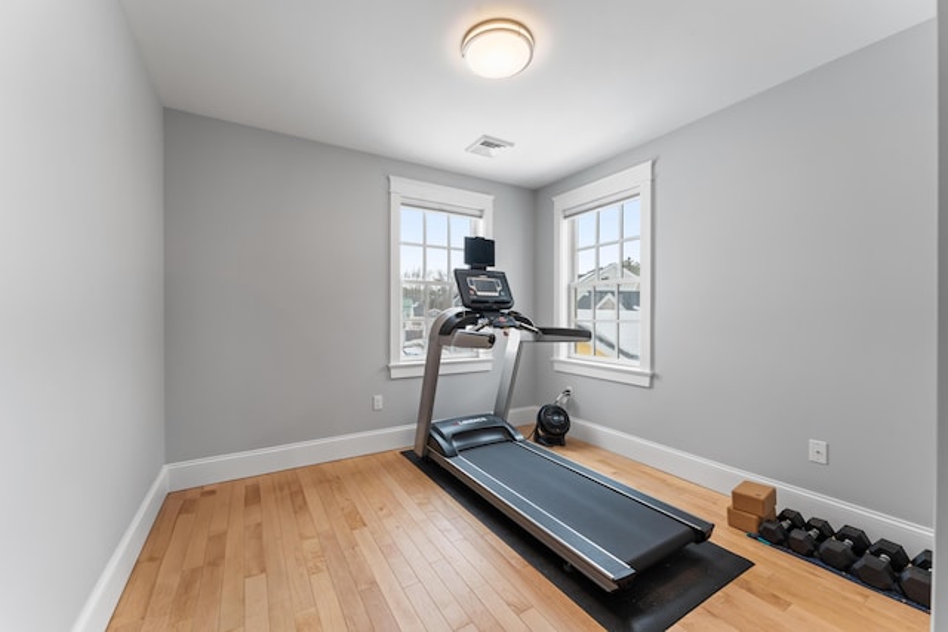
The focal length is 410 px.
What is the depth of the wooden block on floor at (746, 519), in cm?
226.8
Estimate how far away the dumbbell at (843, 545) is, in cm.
196.0
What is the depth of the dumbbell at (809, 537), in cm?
207.2
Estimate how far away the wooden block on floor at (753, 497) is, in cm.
230.3
